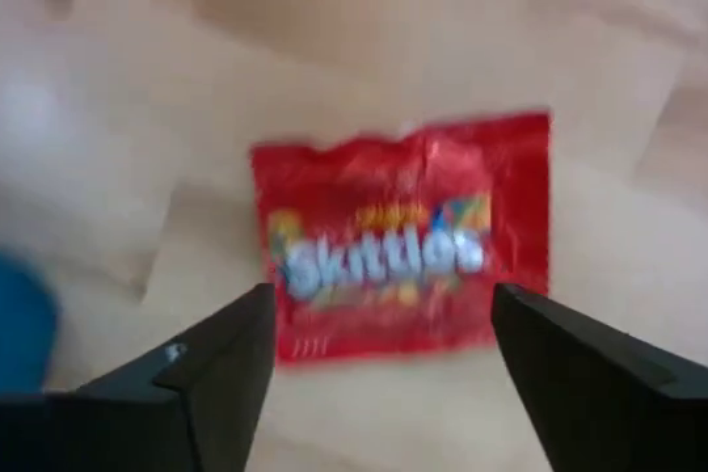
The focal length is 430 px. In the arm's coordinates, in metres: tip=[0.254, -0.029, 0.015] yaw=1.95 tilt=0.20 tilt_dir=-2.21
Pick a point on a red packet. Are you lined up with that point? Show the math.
Red packet: at (404, 220)
Spot straight below the gripper: (399, 279)
Error right in the image ~ 0.001 m
Error up in the image ~ 0.018 m
Image right, in the arm's axes = (cos(yaw), sin(yaw)) = (cos(1.95), sin(1.95)) = (-0.370, 0.929)
Image up, in the arm's axes = (-sin(yaw), cos(yaw)) = (-0.929, -0.370)
Move = error right * image right + error up * image up = 0.001 * (-0.370, 0.929) + 0.018 * (-0.929, -0.370) = (-0.017, -0.006) m
Goal = tip + move = (0.254, -0.029) + (-0.017, -0.006) = (0.237, -0.035) m
Length of the move = sqrt((-0.017)**2 + (-0.006)**2) = 0.018 m
Lined up (within 0.02 m)? 0.018 < 0.02, so yes
